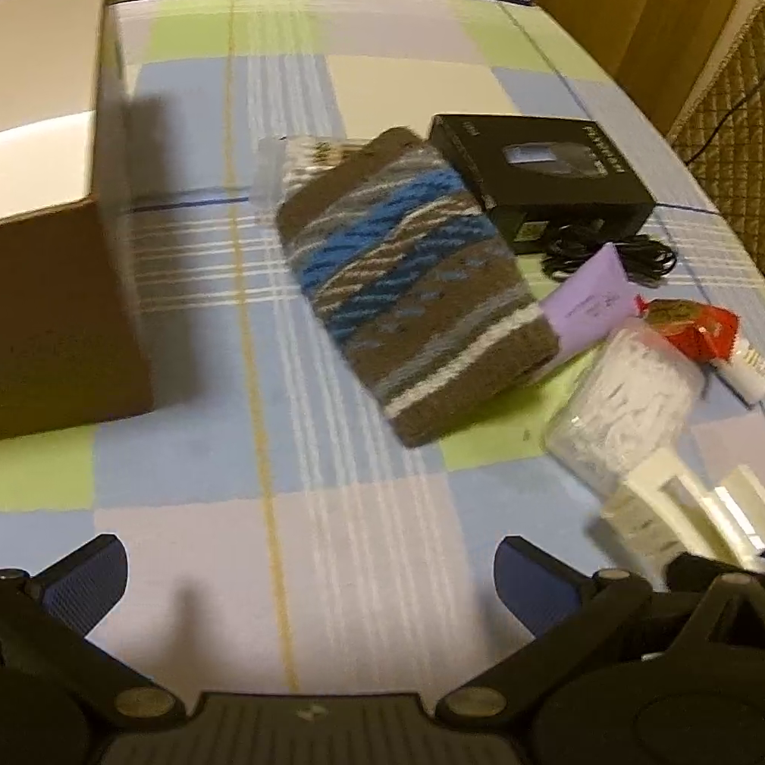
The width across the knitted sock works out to 3 in.
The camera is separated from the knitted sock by 9 in.
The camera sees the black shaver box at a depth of 11 in.
